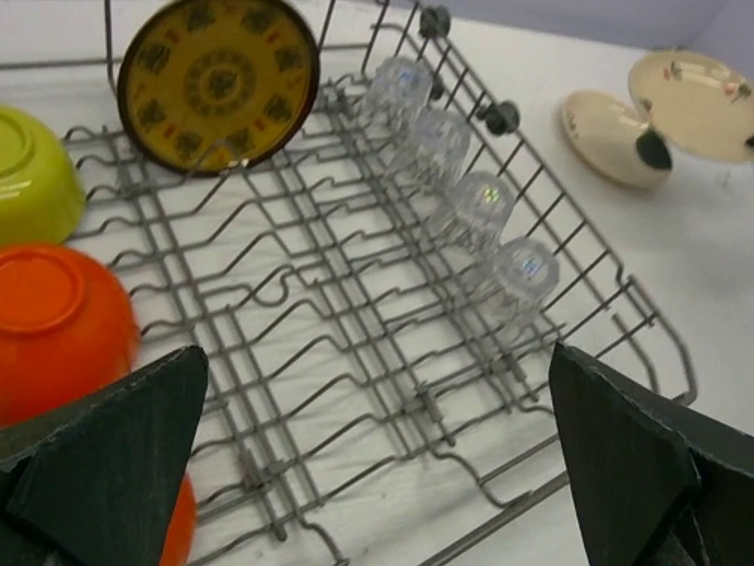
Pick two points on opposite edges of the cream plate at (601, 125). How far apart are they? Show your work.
True span ≈ 14.9 cm
Opposite edges: (569, 95), (657, 184)
Span in pixels = √((657 − 569)² + (184 − 95)²) = 125 px
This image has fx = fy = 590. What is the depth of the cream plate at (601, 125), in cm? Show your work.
Depth = focal length × true span / span in pixels = 590 × 14.9 / 125 = 70.3 cm
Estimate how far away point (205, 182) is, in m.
0.459
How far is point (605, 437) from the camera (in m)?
0.109
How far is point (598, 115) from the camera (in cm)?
72.1
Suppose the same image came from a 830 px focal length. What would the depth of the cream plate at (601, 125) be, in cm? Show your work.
Depth = focal length × true span / span in pixels = 830 × 14.9 / 125 = 98.9 cm
